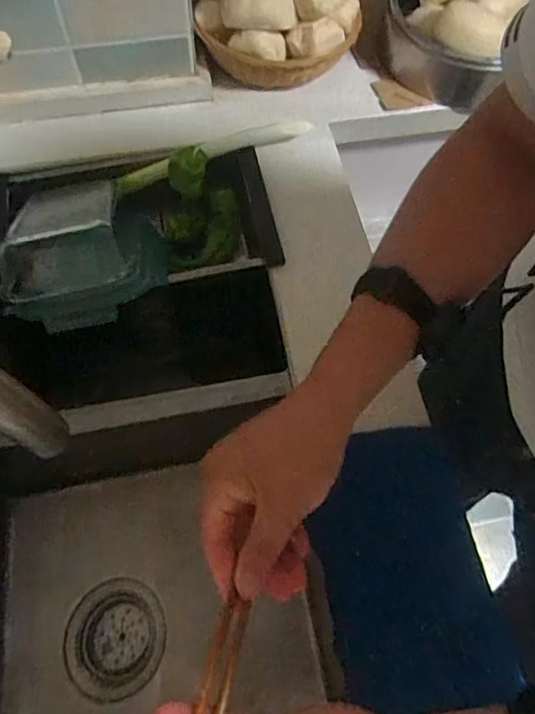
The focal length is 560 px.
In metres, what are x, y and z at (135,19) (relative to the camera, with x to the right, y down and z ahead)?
(-0.163, -0.417, 0.612)

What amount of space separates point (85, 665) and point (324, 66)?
0.761 m

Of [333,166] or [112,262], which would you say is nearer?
[112,262]

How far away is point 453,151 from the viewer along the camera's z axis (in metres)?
0.419

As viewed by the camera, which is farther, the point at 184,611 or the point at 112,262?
the point at 184,611

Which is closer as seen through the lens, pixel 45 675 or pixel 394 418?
pixel 394 418

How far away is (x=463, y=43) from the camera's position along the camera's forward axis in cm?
67.4

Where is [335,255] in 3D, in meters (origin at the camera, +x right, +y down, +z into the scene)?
(0.079, -0.125, 0.641)

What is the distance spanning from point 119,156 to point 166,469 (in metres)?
0.406

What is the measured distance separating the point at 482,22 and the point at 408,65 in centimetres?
11.4

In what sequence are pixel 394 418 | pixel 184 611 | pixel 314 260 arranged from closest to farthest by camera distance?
pixel 394 418, pixel 314 260, pixel 184 611

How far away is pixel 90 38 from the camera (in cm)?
62.4

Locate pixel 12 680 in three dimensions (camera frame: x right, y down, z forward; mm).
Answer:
(-271, 325, 688)

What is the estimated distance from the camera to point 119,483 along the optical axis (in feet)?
2.463

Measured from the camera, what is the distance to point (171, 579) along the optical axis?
0.738m

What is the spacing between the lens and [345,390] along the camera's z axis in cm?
41.2

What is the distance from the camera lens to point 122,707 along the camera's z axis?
68.4 centimetres

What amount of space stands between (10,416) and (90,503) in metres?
0.488

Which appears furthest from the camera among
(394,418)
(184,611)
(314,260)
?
(184,611)

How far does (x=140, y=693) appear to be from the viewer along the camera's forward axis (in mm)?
691

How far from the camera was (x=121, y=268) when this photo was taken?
0.611 meters

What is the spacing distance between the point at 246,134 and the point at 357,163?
0.842 feet

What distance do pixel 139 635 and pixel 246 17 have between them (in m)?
0.764
